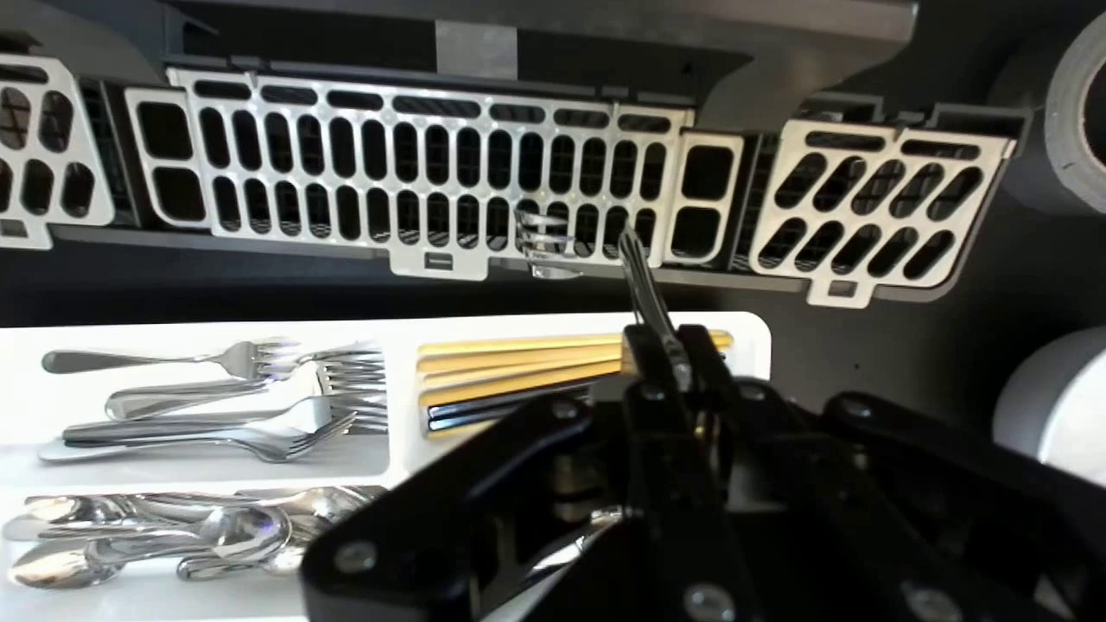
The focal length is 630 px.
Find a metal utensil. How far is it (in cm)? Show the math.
Position in the image: (55, 567)
Opposite edges: (65, 541), (65, 588)
Size in the image = 588 - 541 = 47 px
True size ≈ 3.2 cm
Distance from the camera = focal length × true size / size in the image = 630 × 3.2 / 47 = 42.9 cm
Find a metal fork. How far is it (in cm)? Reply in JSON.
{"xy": [247, 355], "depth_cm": 39.8}
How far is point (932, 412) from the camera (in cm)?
42.8
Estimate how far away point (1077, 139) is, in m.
0.348
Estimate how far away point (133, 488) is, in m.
0.382
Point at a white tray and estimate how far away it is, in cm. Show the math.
Position in the image: (47, 403)
Opposite edges: (313, 322), (318, 484)
Size in the image = √((318 - 313)² + (484 - 322)²) = 162 px
True size ≈ 10.0 cm
Distance from the camera = focal length × true size / size in the image = 630 × 10.0 / 162 = 38.9 cm
